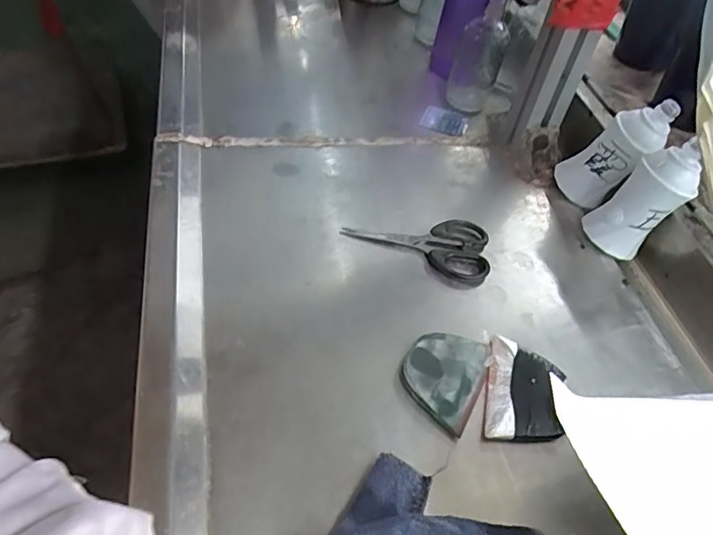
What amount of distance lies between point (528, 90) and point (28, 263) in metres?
1.221

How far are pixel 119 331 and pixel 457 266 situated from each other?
81.8 cm

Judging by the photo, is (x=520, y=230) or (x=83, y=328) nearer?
(x=520, y=230)

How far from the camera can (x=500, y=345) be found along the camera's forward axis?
0.424m

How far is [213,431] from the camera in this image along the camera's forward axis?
0.346 m

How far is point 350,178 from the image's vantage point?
55.2cm

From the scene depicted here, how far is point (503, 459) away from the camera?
14.30 inches

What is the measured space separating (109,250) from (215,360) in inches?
38.27

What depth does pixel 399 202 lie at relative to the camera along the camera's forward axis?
1.768ft

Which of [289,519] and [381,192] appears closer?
[289,519]

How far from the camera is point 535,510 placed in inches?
13.58

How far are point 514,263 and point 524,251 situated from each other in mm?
25

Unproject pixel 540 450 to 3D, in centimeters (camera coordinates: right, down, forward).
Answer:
(12.9, 12.8, 37.4)

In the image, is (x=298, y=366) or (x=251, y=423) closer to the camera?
(x=251, y=423)

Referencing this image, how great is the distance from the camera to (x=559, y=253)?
51.1cm

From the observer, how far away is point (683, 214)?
1.679 ft

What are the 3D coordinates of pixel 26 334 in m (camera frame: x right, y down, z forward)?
(-0.645, 0.131, 1.041)

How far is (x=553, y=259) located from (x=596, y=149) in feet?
0.415

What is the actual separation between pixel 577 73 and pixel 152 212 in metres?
0.434

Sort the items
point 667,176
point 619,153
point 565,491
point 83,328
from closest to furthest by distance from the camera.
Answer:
point 565,491, point 667,176, point 619,153, point 83,328

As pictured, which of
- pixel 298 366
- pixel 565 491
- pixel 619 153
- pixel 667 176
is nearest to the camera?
pixel 565 491

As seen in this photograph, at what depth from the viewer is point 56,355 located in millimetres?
1034

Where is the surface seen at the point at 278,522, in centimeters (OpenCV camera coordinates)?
(-4.6, 15.1, 31.5)
